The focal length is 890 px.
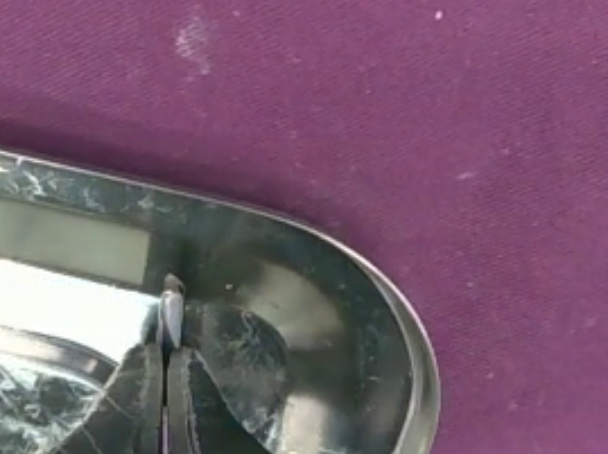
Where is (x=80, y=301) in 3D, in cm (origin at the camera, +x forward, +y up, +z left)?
(14.0, -1.2, 3.6)

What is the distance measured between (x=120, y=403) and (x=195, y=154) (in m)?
0.040

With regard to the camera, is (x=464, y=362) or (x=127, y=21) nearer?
(x=127, y=21)

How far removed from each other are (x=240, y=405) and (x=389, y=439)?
2.6 cm

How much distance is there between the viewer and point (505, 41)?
131mm

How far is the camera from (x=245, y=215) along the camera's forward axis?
136mm

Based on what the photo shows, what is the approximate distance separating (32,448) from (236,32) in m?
0.079

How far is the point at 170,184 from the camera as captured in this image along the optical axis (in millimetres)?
134

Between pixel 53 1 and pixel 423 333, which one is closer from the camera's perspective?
pixel 53 1

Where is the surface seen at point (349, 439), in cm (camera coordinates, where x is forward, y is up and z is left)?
(15.1, -3.6, -0.7)

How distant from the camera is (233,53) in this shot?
12.8 centimetres

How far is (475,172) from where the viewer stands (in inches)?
5.40

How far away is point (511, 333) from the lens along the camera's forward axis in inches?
5.79

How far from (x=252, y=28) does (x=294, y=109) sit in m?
0.013

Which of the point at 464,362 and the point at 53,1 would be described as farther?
the point at 464,362

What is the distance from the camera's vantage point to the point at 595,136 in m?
0.137

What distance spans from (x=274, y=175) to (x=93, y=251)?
0.101 ft

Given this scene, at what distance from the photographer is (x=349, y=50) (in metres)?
0.129

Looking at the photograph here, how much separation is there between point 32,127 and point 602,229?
0.286 ft

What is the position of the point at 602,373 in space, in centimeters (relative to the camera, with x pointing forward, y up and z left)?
(15.1, -2.4, -4.8)

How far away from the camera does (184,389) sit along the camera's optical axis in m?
0.120
